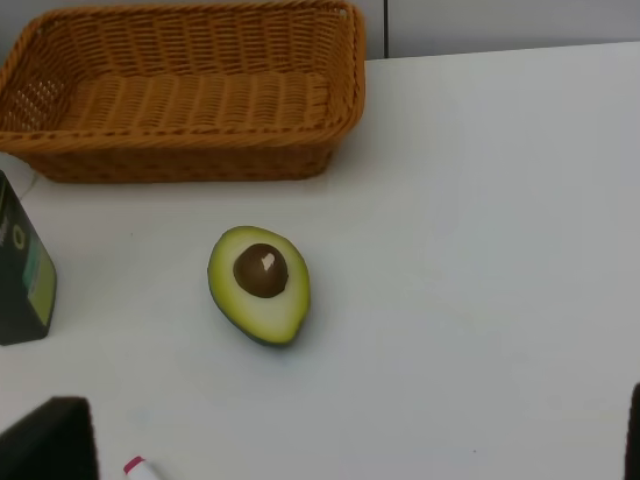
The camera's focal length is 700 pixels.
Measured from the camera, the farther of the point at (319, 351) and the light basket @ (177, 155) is the light basket @ (177, 155).
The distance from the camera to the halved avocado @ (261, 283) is 441 millimetres.
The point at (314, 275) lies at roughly 498 millimetres from the camera.
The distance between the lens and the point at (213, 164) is 550 millimetres.
